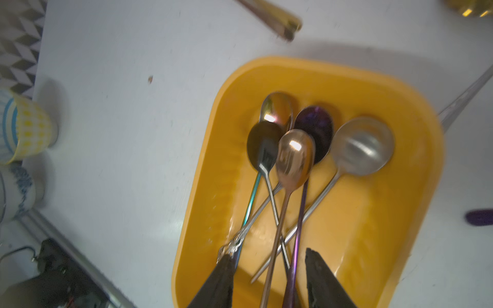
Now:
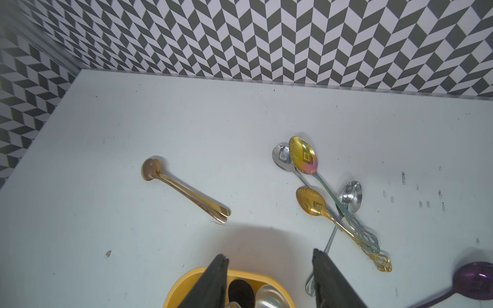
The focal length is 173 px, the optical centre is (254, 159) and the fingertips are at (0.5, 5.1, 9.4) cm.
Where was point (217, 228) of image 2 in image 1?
[277, 48]
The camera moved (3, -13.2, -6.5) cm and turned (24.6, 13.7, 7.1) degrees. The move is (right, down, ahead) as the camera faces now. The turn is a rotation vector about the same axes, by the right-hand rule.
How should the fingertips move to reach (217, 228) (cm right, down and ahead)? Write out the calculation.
Same point in image 1: (277, 48)
Lens distortion: small, but non-square pixels can throw off triangulation
Depth by eye ~ 29.2 cm
Right of the camera ~ -6.4 cm
Down from the camera ~ 10.9 cm
From the fingertips = (right, down, depth) - fingertips = (-6.4, 10.9, 29.2) - (0.5, 5.1, 9.4) = (-6.9, 5.8, 19.8) cm
Between the fingers? no
